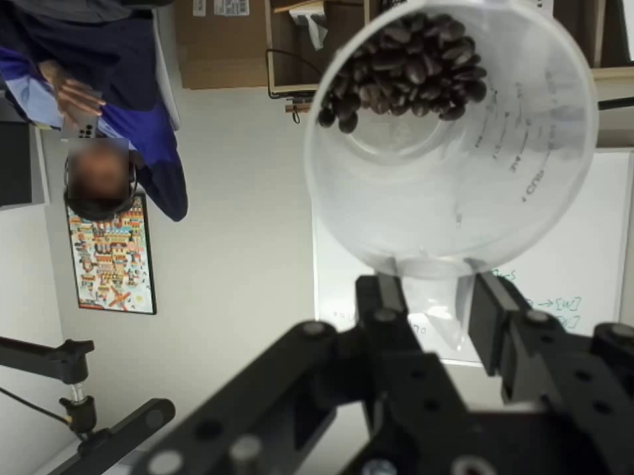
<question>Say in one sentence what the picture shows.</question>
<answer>A black robotic gripper holds a clear plastic cup with dark coffee beans in it, in an upside-down view of a room with a whiteboard, a colorful framed picture and a person wearing headphones.</answer>
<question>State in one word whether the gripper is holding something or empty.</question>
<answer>Holding</answer>
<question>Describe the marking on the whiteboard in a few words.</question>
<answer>Handwritten green and dark writing</answer>
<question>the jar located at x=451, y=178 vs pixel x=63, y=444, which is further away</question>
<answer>pixel x=63, y=444</answer>
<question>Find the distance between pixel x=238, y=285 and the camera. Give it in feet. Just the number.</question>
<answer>7.3</answer>
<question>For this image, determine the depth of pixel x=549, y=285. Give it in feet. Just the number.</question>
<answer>5.8</answer>
